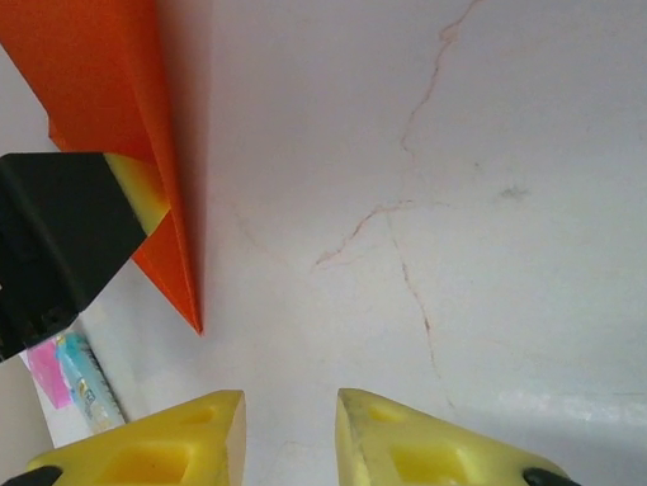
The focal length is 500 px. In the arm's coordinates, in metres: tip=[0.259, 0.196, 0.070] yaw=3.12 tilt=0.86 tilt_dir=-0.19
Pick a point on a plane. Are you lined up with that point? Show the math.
Plane: pixel (104, 71)
Where the gripper would land, going straight down: (461, 315)
Offset right in the picture ≈ -0.168 m
Offset up in the picture ≈ 0.059 m
Picture right, in the arm's axes = (cos(yaw), sin(yaw)) = (cos(3.12), sin(3.12)) = (-1.000, 0.022)
Picture up, in the arm's axes = (-sin(yaw), cos(yaw)) = (-0.022, -1.000)
Move = offset right * picture right + offset up * picture up = -0.168 * (-1.000, 0.022) + 0.059 * (-0.022, -1.000) = (0.167, -0.063) m
Target = tip + move = (0.259, 0.196) + (0.167, -0.063) = (0.426, 0.133) m
Distance to move = sqrt(0.167^2 + (-0.063)^2) = 0.178 m
Lined up (within 0.02 m)? 0.178 >= 0.02, so no
